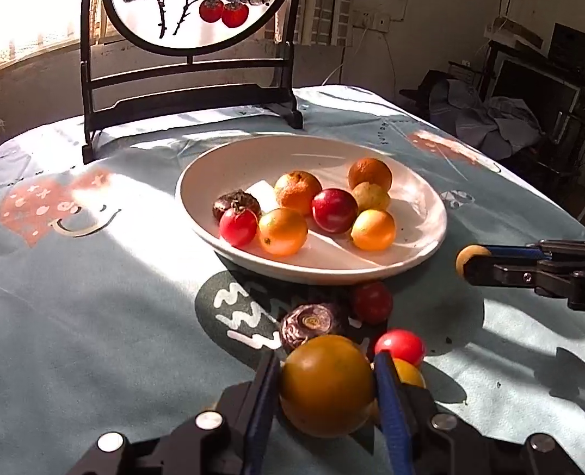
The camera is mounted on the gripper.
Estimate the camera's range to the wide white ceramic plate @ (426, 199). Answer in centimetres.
Approximately 33.2 centimetres

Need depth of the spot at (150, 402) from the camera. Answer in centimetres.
Approximately 16.4 centimetres

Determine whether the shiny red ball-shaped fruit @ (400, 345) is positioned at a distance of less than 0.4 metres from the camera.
Yes

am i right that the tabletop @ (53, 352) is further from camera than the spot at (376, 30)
No

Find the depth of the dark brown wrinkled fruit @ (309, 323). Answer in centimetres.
Approximately 20.0 centimetres

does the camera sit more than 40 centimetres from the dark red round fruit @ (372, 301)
No

